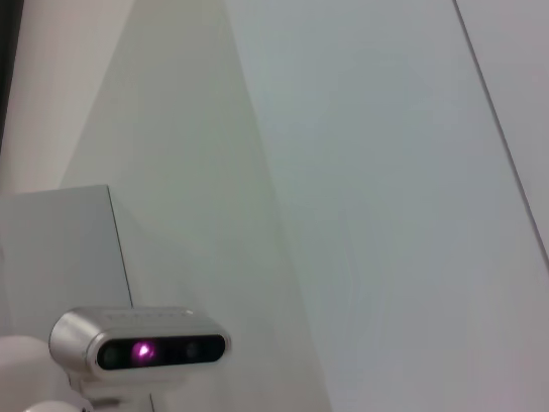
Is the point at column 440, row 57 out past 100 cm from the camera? Nope
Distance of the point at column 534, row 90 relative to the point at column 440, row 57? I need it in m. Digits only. 0.119
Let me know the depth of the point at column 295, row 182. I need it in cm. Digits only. 89.4
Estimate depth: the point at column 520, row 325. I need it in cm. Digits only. 56.6
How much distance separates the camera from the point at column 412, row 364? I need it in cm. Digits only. 71.4
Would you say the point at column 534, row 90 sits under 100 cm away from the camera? Yep
